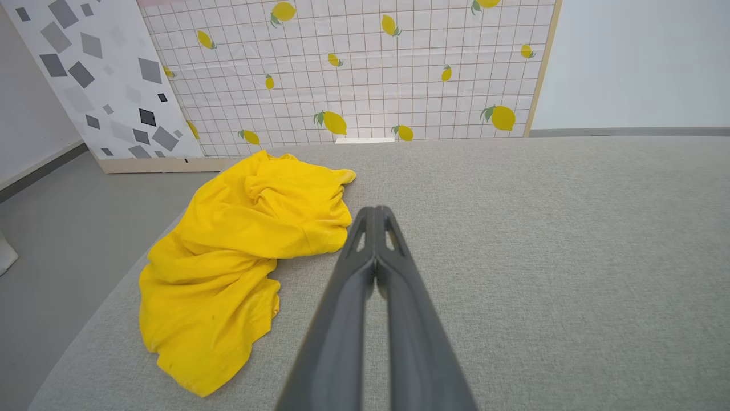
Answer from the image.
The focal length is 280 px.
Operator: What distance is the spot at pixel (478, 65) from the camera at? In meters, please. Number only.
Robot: 0.855
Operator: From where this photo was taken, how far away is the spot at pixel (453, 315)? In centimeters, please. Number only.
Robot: 22.8
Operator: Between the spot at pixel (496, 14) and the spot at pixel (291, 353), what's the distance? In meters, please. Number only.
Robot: 0.951
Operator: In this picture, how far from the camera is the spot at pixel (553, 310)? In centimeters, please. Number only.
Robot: 22.3
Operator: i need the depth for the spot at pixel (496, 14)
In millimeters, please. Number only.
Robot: 772
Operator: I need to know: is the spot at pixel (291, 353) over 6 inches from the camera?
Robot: Yep
